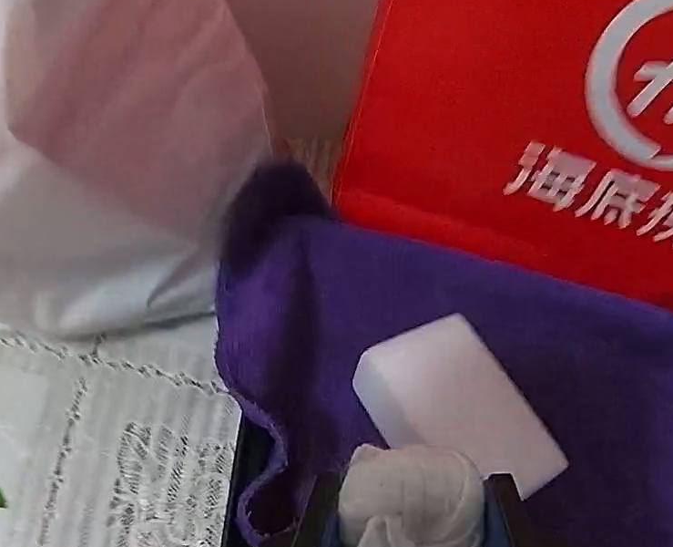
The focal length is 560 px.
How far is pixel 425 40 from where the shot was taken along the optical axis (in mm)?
181

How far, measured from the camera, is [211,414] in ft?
0.73

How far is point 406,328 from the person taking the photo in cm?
24.8

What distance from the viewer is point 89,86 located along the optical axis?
127 mm

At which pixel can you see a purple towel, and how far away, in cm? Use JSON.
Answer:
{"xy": [613, 353], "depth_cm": 26.2}

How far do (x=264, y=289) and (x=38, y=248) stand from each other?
9.1 centimetres

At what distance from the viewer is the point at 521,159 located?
21.0 cm

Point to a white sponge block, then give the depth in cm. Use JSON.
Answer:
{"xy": [457, 403], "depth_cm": 20.5}

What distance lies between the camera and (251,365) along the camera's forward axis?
19.5 cm

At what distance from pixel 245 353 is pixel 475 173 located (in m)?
0.11

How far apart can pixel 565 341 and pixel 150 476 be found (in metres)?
0.20

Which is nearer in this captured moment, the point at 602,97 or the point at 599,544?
the point at 602,97

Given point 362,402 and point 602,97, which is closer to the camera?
point 602,97

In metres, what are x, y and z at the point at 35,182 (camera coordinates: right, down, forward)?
(-0.079, -0.025, 0.130)

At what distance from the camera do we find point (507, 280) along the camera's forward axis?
25.0 cm

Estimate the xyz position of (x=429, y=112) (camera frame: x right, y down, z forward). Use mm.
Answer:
(33, -61, 203)

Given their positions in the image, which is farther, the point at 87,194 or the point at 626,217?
the point at 626,217

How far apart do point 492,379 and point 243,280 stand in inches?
4.24

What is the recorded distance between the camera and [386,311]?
0.25 metres
